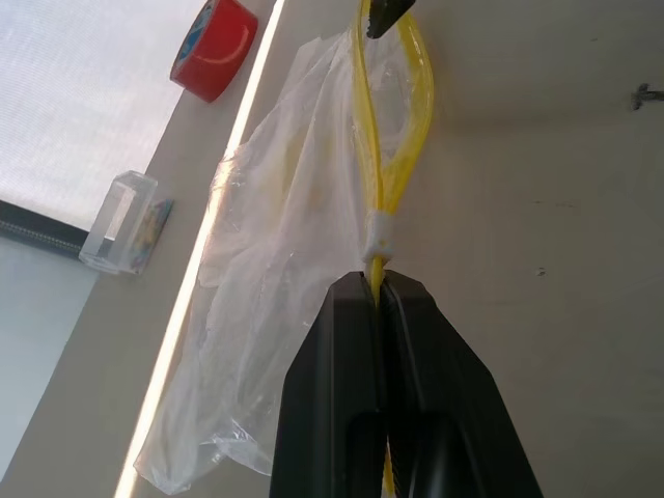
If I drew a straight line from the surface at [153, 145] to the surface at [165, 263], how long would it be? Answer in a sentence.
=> The distance is about 49.6 cm.
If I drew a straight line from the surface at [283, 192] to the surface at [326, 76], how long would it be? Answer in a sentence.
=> The distance is about 7.3 cm.
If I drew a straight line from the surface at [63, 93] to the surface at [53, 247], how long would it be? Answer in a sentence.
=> The distance is about 26.5 cm.
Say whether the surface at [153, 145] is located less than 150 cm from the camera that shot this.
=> Yes
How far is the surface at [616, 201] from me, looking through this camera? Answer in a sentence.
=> Its depth is about 9.7 cm.
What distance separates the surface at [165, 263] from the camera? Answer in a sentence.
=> The depth is 36.9 cm.
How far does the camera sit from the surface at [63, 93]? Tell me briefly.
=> Maybe 69.2 cm.
